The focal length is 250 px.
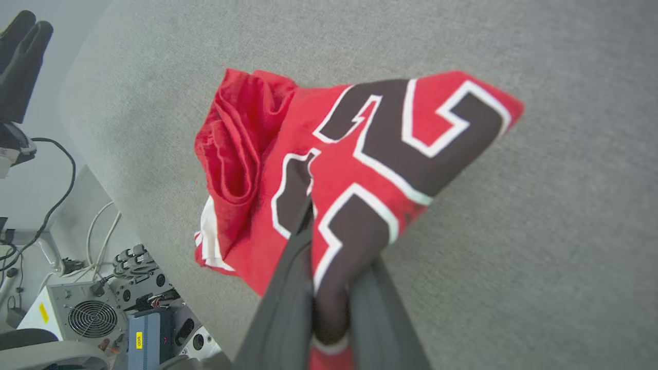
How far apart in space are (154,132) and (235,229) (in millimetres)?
214

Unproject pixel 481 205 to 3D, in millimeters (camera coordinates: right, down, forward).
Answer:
(99, 16, 160)

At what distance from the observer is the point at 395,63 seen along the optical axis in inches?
8.08

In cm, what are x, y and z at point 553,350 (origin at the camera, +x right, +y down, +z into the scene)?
(12.8, 9.5, 13.3)

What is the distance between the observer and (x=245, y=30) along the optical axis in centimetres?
27.6

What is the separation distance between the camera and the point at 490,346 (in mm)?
144

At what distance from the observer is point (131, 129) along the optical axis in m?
0.311

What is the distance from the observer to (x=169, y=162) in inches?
10.70

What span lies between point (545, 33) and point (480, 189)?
0.129m

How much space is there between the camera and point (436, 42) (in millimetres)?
199

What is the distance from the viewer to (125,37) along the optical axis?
0.368m

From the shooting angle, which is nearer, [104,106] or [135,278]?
[104,106]

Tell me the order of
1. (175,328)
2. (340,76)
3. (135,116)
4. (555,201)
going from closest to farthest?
1. (555,201)
2. (340,76)
3. (135,116)
4. (175,328)

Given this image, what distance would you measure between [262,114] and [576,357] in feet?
0.784

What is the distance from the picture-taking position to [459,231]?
0.528 ft

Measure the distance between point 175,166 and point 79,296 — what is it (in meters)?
0.664

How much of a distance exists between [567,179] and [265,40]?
0.280 meters

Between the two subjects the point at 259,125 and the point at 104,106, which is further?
the point at 104,106

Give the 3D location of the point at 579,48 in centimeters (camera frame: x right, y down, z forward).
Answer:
(17.6, -9.3, 16.6)

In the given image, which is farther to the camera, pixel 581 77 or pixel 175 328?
pixel 175 328

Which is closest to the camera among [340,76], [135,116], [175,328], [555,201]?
[555,201]

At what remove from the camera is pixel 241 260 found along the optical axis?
6.81 inches

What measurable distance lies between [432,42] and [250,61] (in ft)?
0.576
